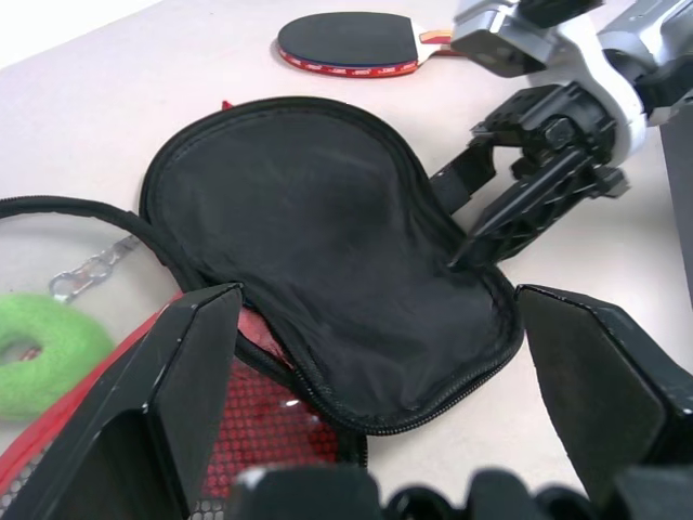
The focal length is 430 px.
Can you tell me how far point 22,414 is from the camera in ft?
0.588

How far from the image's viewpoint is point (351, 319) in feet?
0.696

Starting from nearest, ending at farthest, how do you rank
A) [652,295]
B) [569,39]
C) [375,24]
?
[569,39]
[652,295]
[375,24]

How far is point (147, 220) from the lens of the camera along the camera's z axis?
254 millimetres

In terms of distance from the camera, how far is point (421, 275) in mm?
235

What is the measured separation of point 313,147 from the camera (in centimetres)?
30.5

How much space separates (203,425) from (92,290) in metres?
0.187

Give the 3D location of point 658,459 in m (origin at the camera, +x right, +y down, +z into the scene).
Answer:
(0.045, 0.029, 0.061)

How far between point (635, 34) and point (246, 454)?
10.59 inches

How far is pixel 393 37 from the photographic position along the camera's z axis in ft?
1.476

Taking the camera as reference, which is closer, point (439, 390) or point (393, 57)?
point (439, 390)

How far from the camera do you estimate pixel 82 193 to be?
0.913 feet

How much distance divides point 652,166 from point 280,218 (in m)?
0.278

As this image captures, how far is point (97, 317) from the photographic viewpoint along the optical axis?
0.705ft

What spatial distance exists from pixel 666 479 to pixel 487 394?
0.153 m

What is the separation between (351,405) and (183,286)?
0.347ft

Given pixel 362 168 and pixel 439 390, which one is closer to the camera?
pixel 439 390

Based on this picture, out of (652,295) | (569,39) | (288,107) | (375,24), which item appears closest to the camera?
(569,39)

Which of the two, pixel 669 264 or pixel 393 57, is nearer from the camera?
pixel 669 264

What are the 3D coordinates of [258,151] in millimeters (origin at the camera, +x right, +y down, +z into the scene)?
(-62, -78, 301)

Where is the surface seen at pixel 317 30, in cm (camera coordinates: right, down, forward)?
(-3.1, -25.1, 45.9)

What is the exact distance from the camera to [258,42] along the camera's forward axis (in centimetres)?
45.3

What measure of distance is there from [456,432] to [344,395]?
0.170 ft
